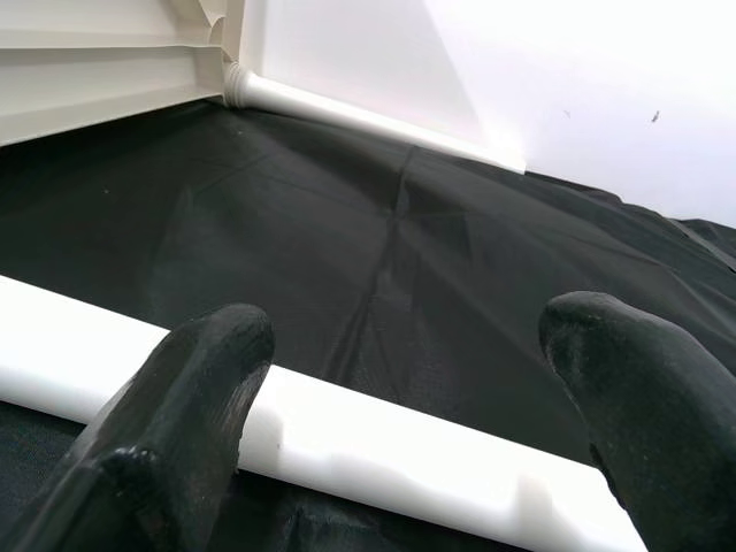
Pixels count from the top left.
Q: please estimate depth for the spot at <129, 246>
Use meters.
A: Roughly 0.226 m
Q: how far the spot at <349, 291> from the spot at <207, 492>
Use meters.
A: Roughly 0.181 m
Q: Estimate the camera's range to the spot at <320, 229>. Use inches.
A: Roughly 11.8 in
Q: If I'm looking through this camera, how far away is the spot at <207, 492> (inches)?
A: Roughly 2.7 in
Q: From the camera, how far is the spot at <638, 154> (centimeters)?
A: Roughly 58.5 cm
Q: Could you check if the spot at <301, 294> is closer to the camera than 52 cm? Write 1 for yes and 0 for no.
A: 1
